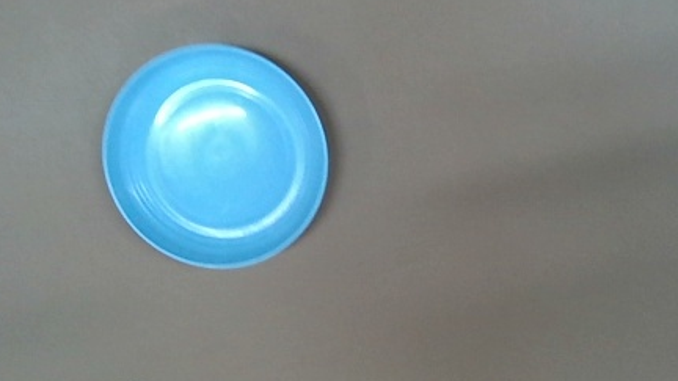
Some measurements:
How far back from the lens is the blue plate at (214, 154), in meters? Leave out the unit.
0.557
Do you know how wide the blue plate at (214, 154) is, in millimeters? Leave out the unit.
197
